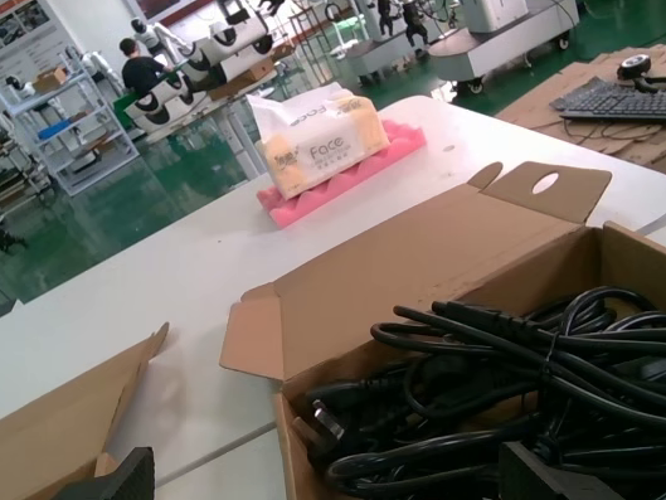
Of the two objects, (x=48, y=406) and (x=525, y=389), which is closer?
(x=525, y=389)

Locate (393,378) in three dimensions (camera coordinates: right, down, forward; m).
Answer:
(0.038, 0.082, 0.316)

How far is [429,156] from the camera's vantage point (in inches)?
24.85

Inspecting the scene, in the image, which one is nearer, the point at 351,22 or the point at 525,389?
the point at 525,389

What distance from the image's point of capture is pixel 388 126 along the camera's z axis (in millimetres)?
704

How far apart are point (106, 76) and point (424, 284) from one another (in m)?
6.277

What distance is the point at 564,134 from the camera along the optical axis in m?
1.307

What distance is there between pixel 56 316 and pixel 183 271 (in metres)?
0.254

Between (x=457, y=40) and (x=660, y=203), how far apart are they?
7.820 feet

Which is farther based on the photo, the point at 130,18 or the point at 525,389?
the point at 130,18

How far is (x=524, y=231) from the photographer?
37.0cm

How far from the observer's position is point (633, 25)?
7.365ft

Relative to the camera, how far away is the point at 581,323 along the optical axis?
28.6cm

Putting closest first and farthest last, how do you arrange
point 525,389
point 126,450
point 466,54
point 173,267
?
1. point 525,389
2. point 126,450
3. point 173,267
4. point 466,54

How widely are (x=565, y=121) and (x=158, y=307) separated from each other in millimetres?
1195

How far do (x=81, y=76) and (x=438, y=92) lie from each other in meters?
4.346

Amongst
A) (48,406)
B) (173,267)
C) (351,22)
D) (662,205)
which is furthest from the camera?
(351,22)

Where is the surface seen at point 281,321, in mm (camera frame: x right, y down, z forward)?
(-46, 64, 437)

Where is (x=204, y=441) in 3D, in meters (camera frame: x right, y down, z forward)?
(-0.104, 0.154, 0.391)

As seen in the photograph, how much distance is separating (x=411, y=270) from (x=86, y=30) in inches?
262.30

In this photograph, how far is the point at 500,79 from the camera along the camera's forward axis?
96.73 inches

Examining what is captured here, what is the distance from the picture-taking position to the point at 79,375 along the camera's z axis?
564 millimetres

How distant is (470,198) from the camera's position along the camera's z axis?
1.591 ft
